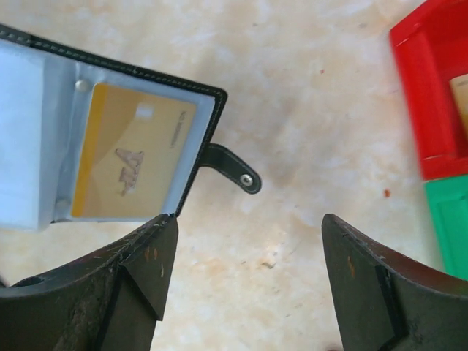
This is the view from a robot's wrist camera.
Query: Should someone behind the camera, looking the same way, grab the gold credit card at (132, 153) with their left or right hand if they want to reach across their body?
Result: Right.
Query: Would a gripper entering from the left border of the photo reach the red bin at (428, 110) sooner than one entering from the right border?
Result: No.
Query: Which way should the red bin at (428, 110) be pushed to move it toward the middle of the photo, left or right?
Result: Left.
